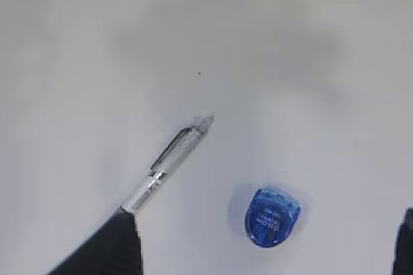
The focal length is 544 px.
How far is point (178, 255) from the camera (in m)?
0.42
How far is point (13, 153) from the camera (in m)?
0.45
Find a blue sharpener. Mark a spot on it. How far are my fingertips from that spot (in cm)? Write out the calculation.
Where the fingertips would meet: pixel (264, 226), depth ≈ 12.1 cm
Blue sharpener: pixel (273, 218), depth ≈ 40.0 cm
Ahead = object depth - fingertip depth = 40.0 - 12.1 = 27.9 cm
Right of the fingertips ≈ 0.4 cm
Down from the fingertips ≈ 5.2 cm
Straight-line distance = √(ahead² + right² + down²) = √(27.9² + 0.4² + 5.2²) = 28.4 cm
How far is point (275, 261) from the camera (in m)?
0.41
